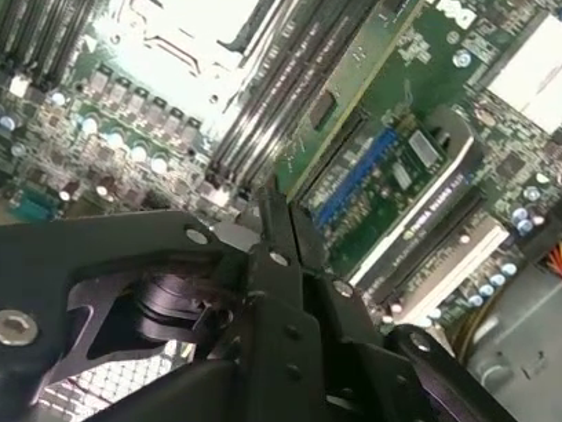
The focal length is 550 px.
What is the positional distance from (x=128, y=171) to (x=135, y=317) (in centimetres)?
20.7

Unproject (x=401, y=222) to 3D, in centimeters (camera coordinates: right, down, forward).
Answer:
(5.2, 0.5, 24.2)

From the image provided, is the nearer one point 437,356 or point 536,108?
point 437,356

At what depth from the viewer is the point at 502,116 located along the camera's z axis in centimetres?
29.3

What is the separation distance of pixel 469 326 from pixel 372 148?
0.14 m

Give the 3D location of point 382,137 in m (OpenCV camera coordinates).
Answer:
(0.052, -0.038, 0.293)

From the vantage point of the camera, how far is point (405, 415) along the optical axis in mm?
85

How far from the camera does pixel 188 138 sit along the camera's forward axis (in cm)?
28.8

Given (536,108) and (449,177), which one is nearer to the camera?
(449,177)

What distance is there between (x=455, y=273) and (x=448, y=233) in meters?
0.03

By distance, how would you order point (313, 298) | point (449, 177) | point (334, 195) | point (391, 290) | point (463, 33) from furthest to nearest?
point (391, 290) > point (334, 195) > point (463, 33) > point (449, 177) > point (313, 298)

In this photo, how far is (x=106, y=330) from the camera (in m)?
0.10

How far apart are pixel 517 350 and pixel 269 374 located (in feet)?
0.89

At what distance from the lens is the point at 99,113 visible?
286mm

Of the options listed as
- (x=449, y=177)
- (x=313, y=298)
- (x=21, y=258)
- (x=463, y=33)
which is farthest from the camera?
(x=463, y=33)

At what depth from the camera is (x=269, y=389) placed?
0.251ft

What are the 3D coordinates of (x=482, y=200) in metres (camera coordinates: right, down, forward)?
(0.108, -0.005, 0.303)

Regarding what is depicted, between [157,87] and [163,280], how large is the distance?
0.635 ft

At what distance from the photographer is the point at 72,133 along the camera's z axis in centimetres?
29.1

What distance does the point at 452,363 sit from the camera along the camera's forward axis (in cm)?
12.0

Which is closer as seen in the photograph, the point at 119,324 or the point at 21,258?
the point at 21,258

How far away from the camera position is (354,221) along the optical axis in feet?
0.90

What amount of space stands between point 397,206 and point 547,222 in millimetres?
119
